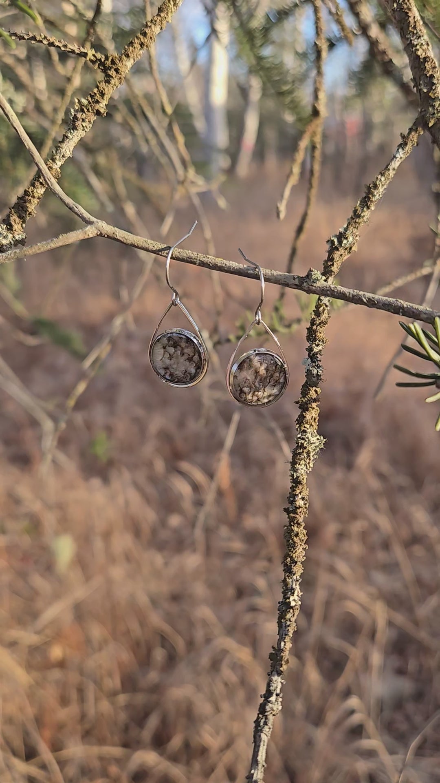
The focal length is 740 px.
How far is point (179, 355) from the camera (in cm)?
19.8
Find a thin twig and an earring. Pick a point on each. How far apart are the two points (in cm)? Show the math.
Thin twig: at (295, 167), depth: about 19.9 cm
Earring: at (178, 343), depth: about 19.8 cm
Difference in the image plane: about 5.7 cm
Depth difference = 19.9 - 19.8 = 0.1 cm
Total distance = sqrt(difference in the image plane^2 + depth difference^2) = sqrt(5.7^2 + 0.1^2) = 5.7 cm
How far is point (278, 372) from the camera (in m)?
0.194
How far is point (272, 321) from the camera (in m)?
0.214
